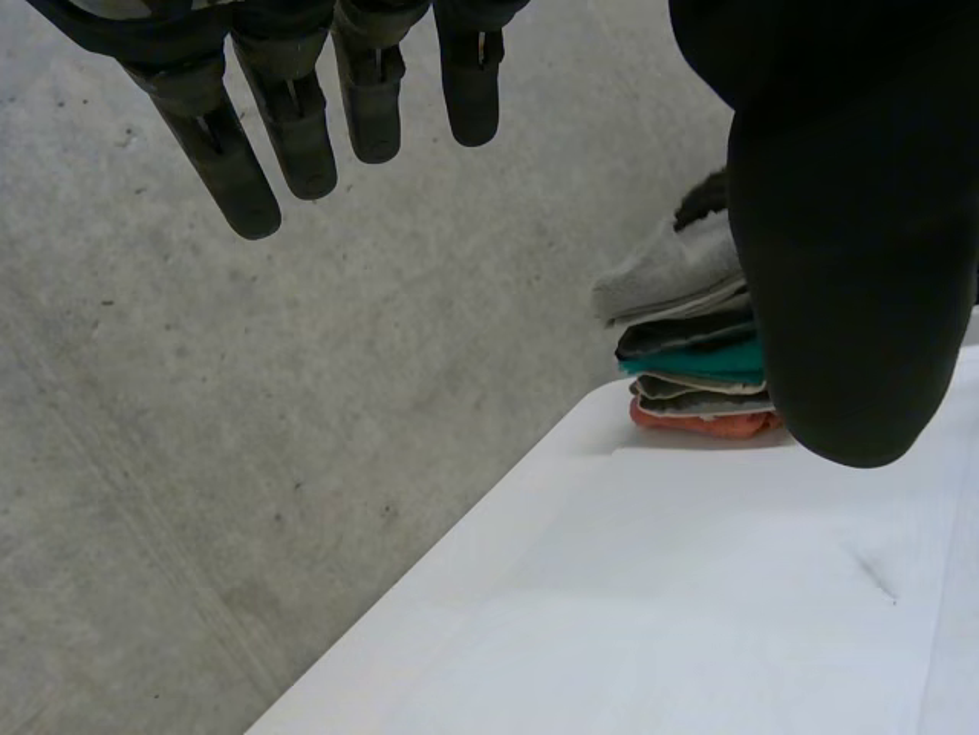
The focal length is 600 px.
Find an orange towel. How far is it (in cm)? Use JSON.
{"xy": [750, 424], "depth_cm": 58.6}
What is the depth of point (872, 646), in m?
0.34
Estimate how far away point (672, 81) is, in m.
1.39
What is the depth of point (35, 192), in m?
0.55
